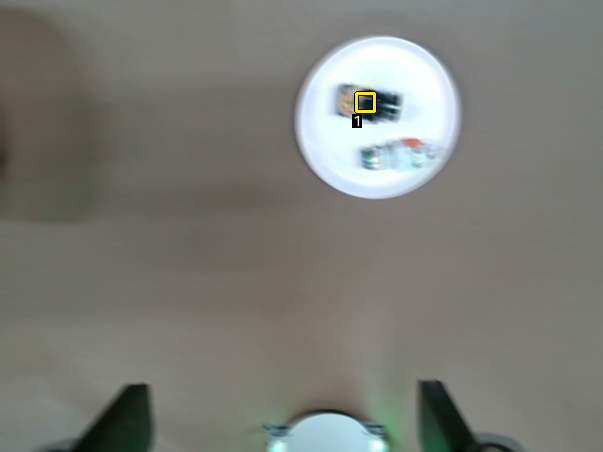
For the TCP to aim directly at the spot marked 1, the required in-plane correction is 6.9 cm right and 15.3 cm up.
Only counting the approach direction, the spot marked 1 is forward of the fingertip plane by 35.0 cm.
